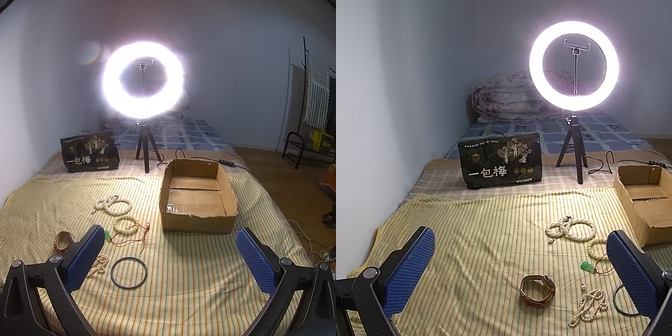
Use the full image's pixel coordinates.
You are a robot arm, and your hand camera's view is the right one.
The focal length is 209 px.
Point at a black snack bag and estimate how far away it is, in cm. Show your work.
Position in the image: (501, 165)
Endpoints: (460, 165), (541, 155)
Span in the image = √((541 - 460)² + (165 - 155)²) = 82 px
Physical span ≈ 23.8 cm
Distance = focal length × physical span / span in the image = 209 × 23.8 / 82 = 60.7 cm
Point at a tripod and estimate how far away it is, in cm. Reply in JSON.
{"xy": [578, 149], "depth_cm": 60.9}
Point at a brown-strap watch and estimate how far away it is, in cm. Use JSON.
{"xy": [537, 289], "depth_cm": 31.5}
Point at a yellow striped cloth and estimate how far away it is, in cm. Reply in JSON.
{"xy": [463, 261], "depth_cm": 37.3}
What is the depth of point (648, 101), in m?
1.712
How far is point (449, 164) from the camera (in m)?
0.762
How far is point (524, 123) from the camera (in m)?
1.284
